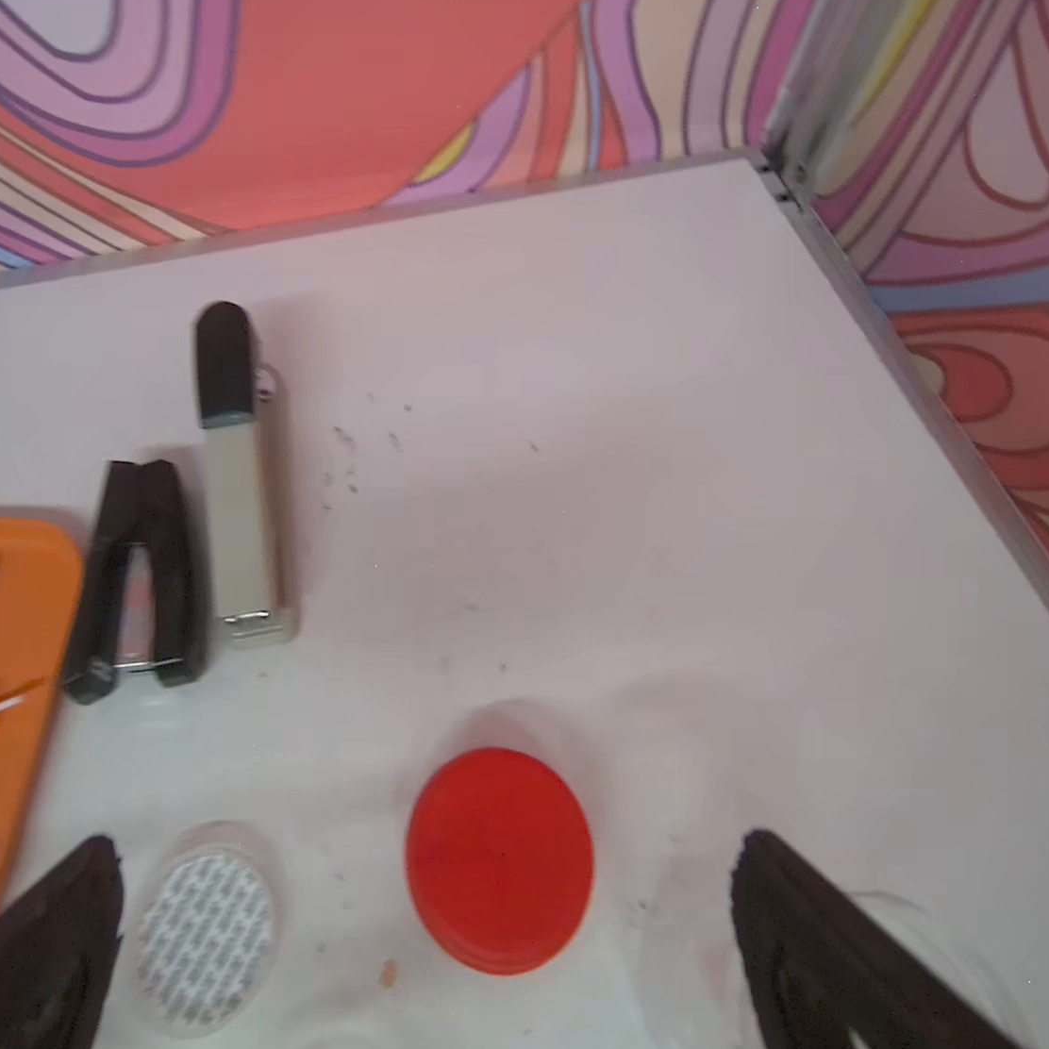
What's the depth of the red lid at pixel [498, 858] in this frame in centimetres? 22.2 centimetres
Please work out how wide the red lid at pixel [498, 858] is. Give it in centimetres. 6.6 centimetres
